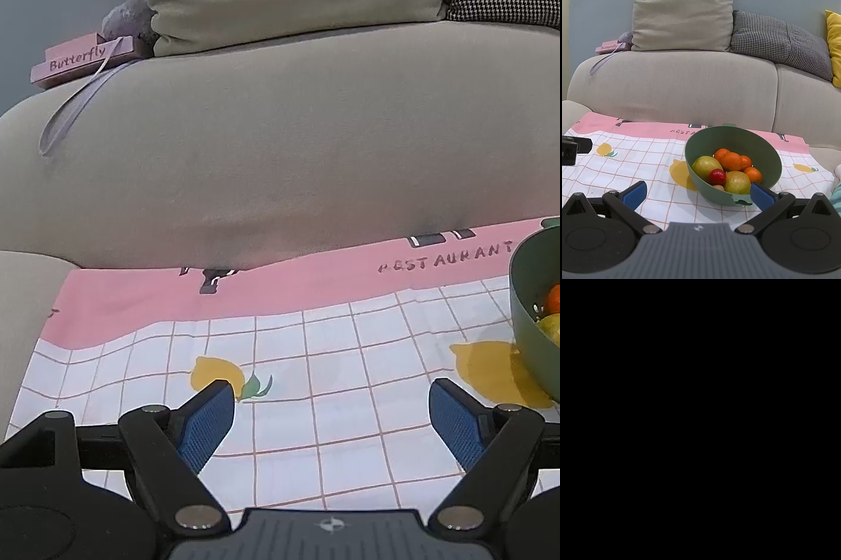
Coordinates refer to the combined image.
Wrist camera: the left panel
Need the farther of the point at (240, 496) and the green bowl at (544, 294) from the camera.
the green bowl at (544, 294)
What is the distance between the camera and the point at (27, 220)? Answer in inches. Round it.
23 in
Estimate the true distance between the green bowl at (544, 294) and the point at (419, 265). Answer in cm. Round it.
15 cm
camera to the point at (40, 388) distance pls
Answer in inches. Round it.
17 in
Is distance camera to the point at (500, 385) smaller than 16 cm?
no
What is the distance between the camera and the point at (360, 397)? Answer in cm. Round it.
35 cm
